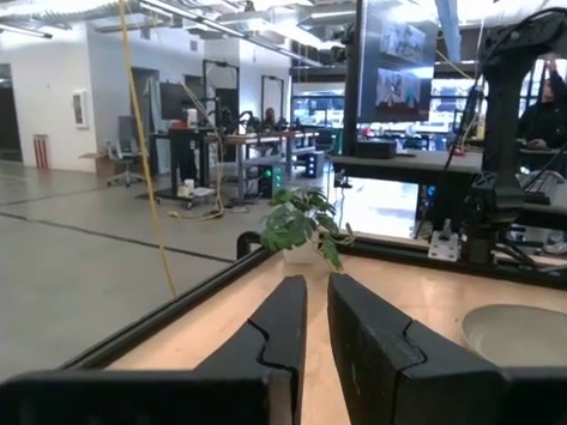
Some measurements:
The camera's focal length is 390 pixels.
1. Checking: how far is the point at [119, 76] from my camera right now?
I'd estimate 541.4 cm.
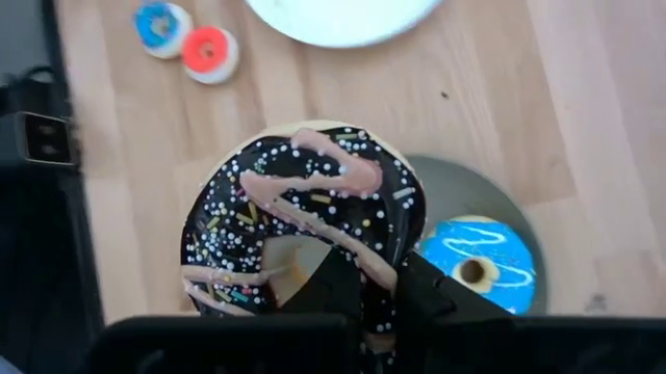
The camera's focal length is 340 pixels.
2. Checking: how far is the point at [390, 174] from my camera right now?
I'd estimate 8.5 cm.
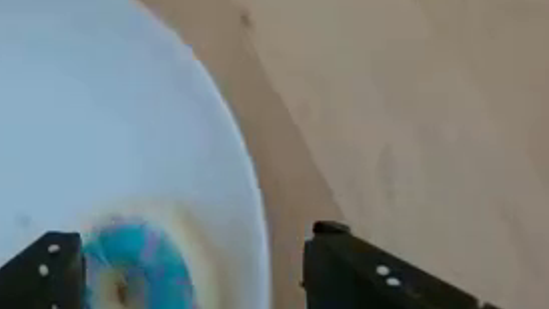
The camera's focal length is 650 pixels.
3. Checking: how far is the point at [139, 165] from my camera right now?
I'd estimate 18.4 cm.
